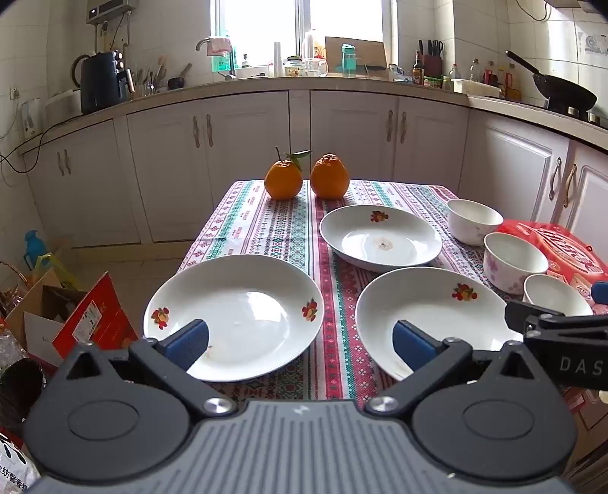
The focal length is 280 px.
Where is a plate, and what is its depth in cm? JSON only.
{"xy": [379, 239], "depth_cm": 43.9}
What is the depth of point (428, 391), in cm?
6.6
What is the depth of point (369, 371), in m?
0.236
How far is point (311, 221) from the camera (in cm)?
49.2
